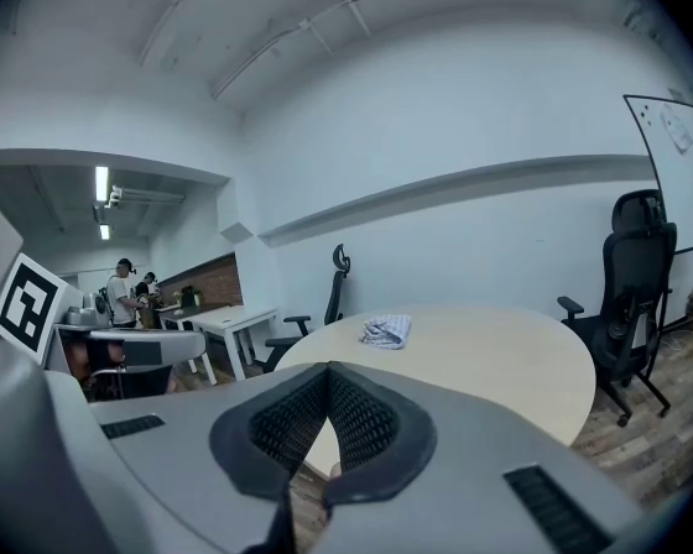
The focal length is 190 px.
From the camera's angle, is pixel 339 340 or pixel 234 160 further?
pixel 234 160

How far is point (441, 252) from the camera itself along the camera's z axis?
1222 mm

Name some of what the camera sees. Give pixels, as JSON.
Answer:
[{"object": "person", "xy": [124, 293]}]

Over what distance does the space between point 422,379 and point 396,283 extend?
100.2 centimetres

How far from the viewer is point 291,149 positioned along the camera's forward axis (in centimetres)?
143.4

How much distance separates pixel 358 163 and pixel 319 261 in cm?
85.0

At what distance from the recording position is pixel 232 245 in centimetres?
203.9

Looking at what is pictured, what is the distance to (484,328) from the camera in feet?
1.866

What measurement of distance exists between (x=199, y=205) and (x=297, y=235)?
2054 mm

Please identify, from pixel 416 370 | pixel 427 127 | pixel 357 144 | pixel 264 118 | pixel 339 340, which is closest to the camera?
pixel 416 370

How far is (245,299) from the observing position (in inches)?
74.23

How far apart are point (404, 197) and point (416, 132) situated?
452mm

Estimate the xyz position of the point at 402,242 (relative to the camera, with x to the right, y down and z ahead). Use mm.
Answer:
(407, -242, 1322)

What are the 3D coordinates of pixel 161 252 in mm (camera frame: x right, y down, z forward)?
(-4460, -554, 3319)

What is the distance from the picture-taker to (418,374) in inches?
16.82

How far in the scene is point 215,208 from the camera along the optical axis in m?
2.131

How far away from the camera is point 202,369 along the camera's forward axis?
1824 millimetres

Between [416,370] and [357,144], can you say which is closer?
[416,370]
